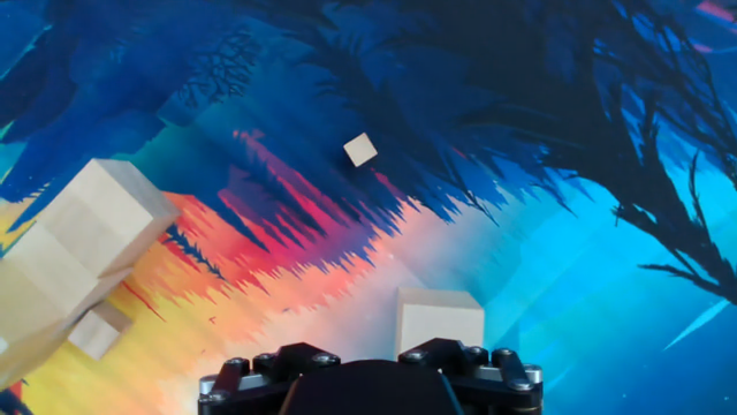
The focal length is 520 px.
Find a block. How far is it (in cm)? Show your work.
Pixel: (439, 312)
Edges: (397, 321), (484, 321)
Size in the image = 484 - 397 = 87 px
Physical size: about 6.3 cm
Depth = focal length * physical size / size in the image = 520 * 6.3 / 87 = 37.7 cm
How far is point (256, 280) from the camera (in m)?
0.436
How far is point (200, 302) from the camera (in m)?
0.437
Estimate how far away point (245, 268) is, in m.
0.436
